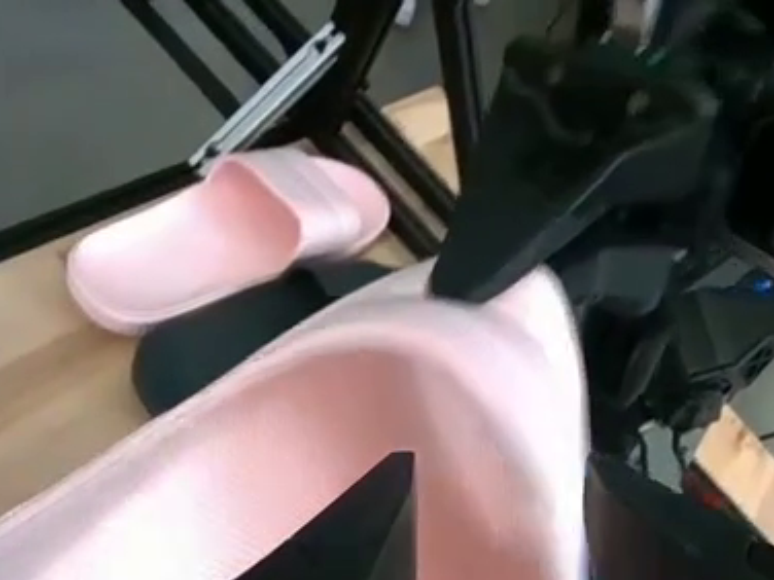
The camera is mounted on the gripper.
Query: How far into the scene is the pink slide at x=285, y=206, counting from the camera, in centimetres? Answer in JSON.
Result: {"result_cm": 48.2}
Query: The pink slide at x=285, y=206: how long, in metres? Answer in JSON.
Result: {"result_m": 0.237}
